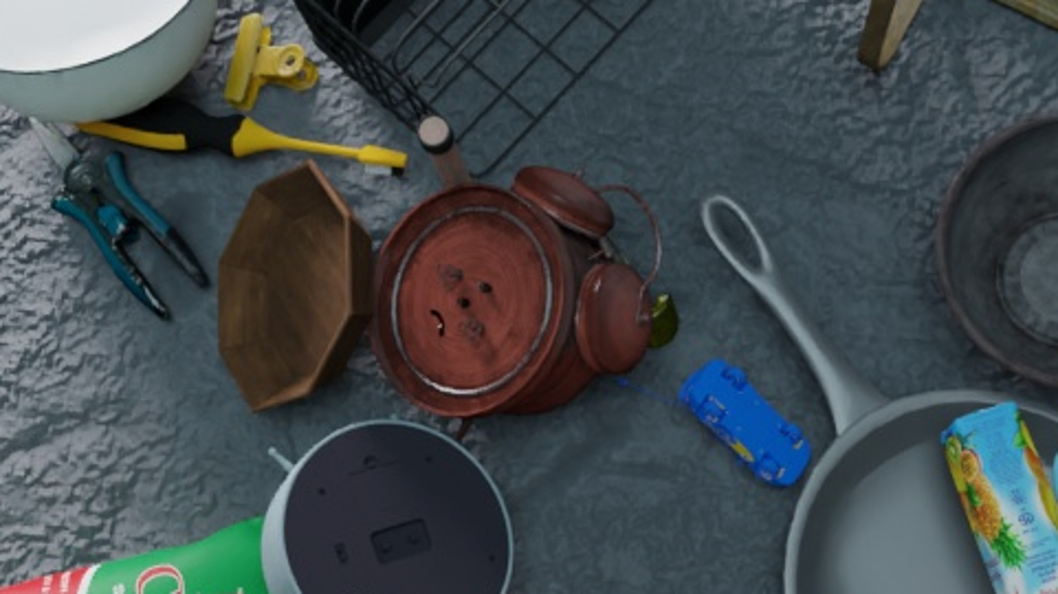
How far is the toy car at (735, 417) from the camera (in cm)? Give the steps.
Endpoints: (693, 370), (801, 479)
Physical span ≈ 8.0 cm
Span in the image = sqrt((801 - 693)^2 + (479 - 370)^2) = 153 px
Focal length ≈ 2020 px
Depth = focal length * physical span / span in the image = 2020 * 8.0 / 153 = 105.6 cm
